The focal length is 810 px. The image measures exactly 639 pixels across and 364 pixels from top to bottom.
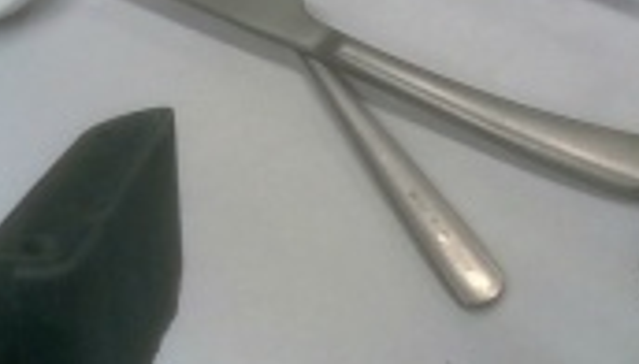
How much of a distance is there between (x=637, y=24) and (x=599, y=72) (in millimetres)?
23

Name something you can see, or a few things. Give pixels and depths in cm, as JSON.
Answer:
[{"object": "fork", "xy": [403, 187], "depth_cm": 22.3}]

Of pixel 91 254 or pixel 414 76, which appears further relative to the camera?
pixel 414 76

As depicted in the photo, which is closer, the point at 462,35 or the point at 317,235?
the point at 317,235

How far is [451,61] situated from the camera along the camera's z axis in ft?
0.830

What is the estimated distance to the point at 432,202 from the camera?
21.8cm

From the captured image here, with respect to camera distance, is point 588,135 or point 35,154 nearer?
point 588,135

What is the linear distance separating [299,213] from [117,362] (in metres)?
0.152

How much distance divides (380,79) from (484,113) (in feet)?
0.112

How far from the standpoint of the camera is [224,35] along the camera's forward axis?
0.945ft

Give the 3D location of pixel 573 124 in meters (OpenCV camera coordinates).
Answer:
(0.071, -0.016, 0.221)

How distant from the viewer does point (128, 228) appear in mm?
81

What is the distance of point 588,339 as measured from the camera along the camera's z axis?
18.7 cm

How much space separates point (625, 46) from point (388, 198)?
87 mm

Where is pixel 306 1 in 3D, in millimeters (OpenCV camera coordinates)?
(-4, -66, 289)

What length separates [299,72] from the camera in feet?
0.875

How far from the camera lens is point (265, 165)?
0.803 feet

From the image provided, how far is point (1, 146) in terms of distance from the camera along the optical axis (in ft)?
0.922
